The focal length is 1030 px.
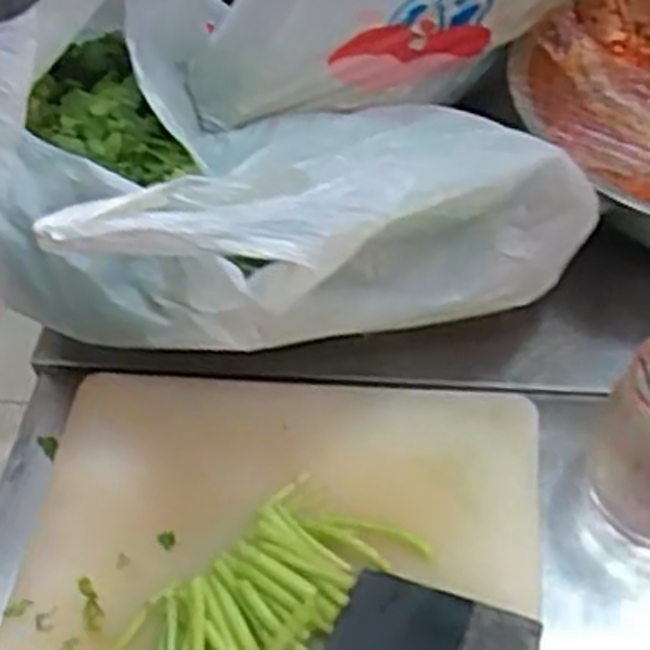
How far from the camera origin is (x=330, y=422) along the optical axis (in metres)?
0.59

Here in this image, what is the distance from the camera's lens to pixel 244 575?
526mm

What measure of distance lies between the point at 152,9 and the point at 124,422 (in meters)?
0.24

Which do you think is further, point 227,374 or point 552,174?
point 227,374

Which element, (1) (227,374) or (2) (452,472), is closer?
(2) (452,472)

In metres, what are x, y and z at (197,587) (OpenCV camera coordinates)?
(-0.063, 0.130, 0.521)

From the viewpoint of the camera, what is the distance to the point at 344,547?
1.768 feet

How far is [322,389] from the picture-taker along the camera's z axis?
61.7 centimetres

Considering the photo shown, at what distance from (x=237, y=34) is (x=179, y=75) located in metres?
0.04

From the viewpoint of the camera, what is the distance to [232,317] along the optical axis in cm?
54.8

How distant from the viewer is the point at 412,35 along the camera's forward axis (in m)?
0.64

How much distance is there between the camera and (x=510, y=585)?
51.7cm

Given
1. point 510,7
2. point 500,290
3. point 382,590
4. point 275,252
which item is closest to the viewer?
point 275,252

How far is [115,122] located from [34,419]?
0.19 meters

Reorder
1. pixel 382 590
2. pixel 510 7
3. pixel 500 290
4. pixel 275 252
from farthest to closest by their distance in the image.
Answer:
1. pixel 510 7
2. pixel 500 290
3. pixel 382 590
4. pixel 275 252

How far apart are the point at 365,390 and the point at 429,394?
0.04 m

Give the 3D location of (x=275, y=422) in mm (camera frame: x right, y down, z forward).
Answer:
(-28, 55, 593)

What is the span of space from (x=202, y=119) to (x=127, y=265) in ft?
0.42

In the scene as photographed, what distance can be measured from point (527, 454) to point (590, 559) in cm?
6.6

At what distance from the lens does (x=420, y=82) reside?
0.67 meters

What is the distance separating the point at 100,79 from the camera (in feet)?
2.04

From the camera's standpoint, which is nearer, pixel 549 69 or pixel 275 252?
pixel 275 252

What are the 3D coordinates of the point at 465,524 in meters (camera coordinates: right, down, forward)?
(0.075, 0.105, 0.549)
